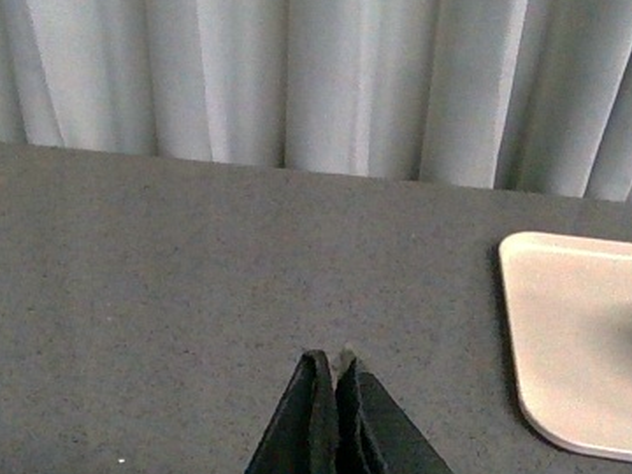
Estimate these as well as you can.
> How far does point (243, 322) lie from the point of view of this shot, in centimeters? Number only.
48.4
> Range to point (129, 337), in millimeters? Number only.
463
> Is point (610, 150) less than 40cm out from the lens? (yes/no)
No
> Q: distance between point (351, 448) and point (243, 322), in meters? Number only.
0.408
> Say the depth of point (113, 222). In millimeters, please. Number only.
592
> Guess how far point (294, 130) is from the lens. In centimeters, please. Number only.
67.5
